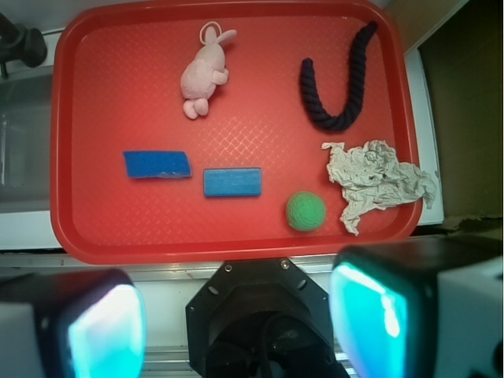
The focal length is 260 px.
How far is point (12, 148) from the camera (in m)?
0.294
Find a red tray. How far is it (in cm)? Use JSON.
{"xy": [101, 237], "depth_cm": 28.1}
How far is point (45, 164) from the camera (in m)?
0.292
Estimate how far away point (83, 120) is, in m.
0.287
